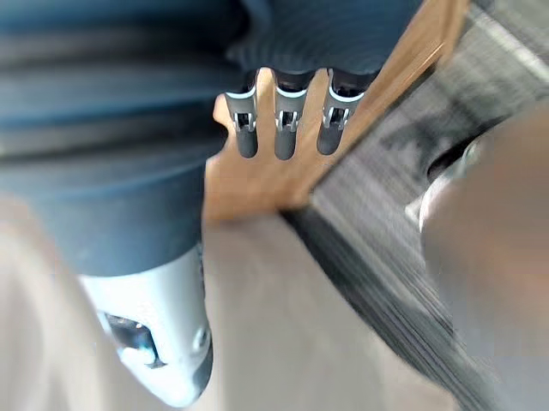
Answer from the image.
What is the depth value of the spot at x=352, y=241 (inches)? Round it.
It's 24 in away.
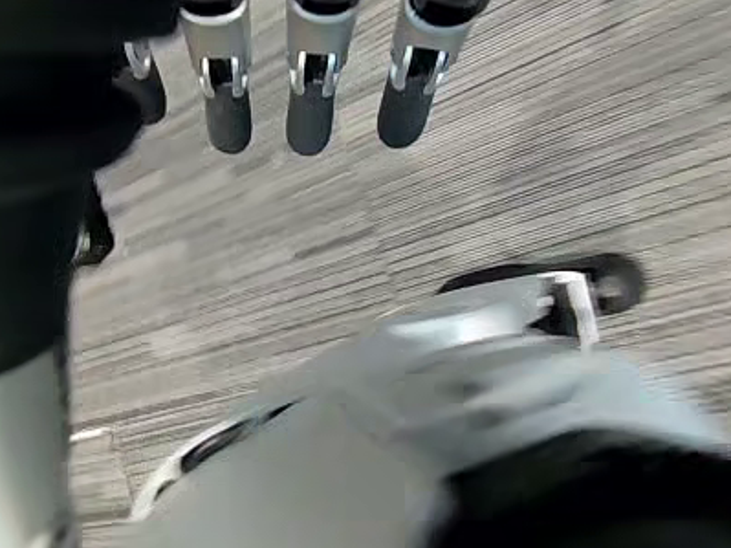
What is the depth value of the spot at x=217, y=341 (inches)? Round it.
It's 28 in away.
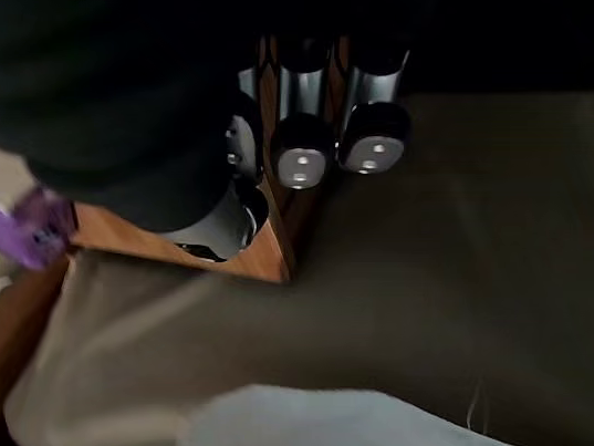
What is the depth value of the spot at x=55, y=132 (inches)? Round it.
It's 2 in away.
